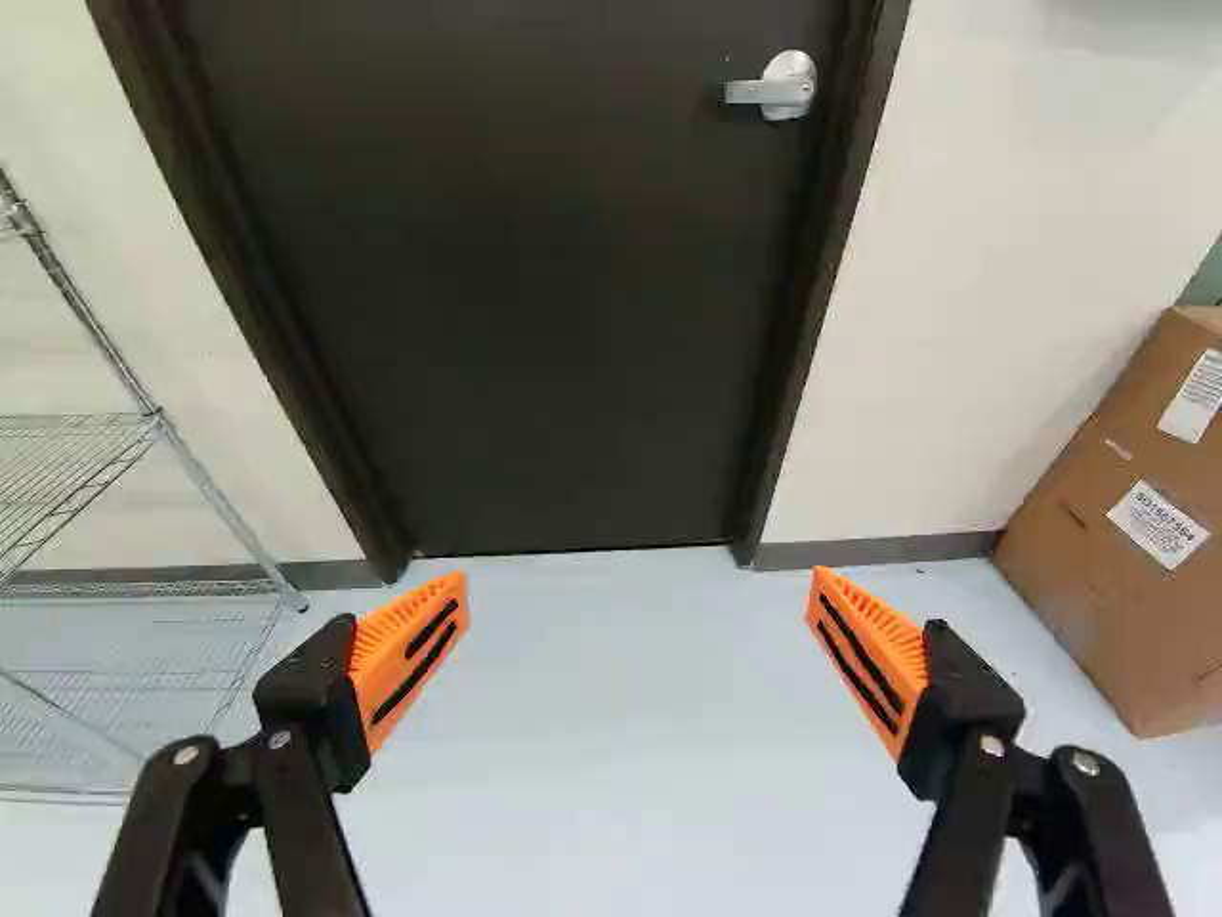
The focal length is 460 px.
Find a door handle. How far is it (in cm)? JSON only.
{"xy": [776, 86], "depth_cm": 64.7}
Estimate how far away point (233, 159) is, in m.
0.687
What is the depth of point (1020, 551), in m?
1.129
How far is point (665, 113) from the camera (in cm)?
68.6
